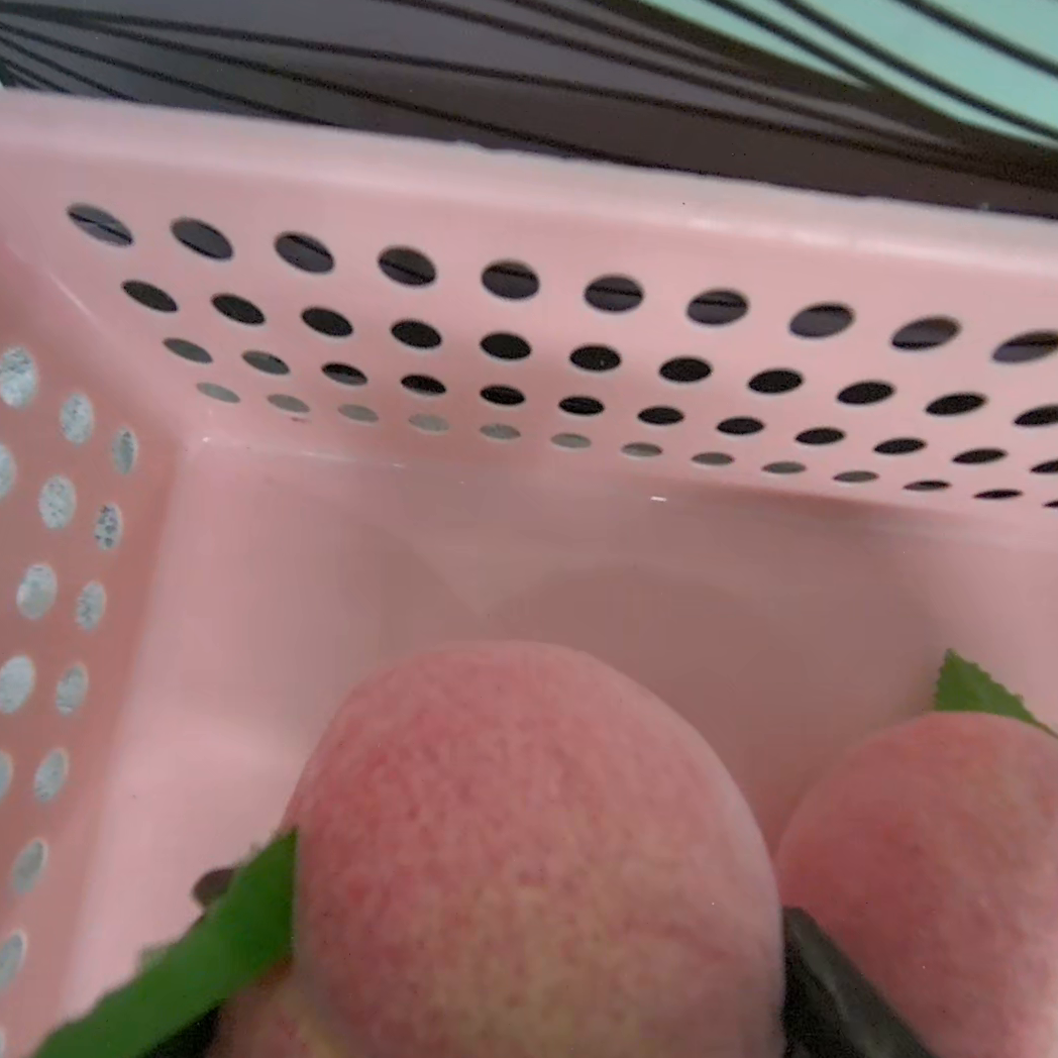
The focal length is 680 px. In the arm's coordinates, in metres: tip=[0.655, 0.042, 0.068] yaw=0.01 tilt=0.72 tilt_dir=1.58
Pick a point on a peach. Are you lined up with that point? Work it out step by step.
Peach: at (533, 984)
Going straight down, the gripper lands at: (496, 941)
Error right in the picture ≈ 0.004 m
Error up in the picture ≈ 0.004 m
Picture right, in the arm's axes = (cos(yaw), sin(yaw)) = (cos(0.01), sin(0.01)) = (1.000, 0.010)
Picture up, in the arm's axes = (-sin(yaw), cos(yaw)) = (-0.010, 1.000)
Move = error right × picture right + error up × picture up = 0.004 × (1.000, 0.010) + 0.004 × (-0.010, 1.000) = (0.004, 0.004) m
Goal = tip + move = (0.655, 0.042) + (0.004, 0.004) = (0.659, 0.046) m
Distance to move = √(0.004² + 0.004²) = 0.006 m
Lined up (within 0.02 m)? 0.006 < 0.02, so yes
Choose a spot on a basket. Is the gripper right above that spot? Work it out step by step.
Basket: at (324, 404)
Going straight down, the gripper lands at: (496, 941)
Error right in the picture ≈ -0.034 m
Error up in the picture ≈ 0.086 m
Picture right, in the arm's axes = (cos(yaw), sin(yaw)) = (cos(0.01), sin(0.01)) = (1.000, 0.010)
Picture up, in the arm's axes = (-sin(yaw), cos(yaw)) = (-0.010, 1.000)
Move = error right × picture right + error up × picture up = -0.034 × (1.000, 0.010) + 0.086 × (-0.010, 1.000) = (-0.035, 0.086) m
Goal = tip + move = (0.655, 0.042) + (-0.035, 0.086) = (0.620, 0.128) m
Distance to move = √((-0.035)² + 0.086²) = 0.093 m
Lined up (within 0.02 m)? 0.093 ≥ 0.02, so no
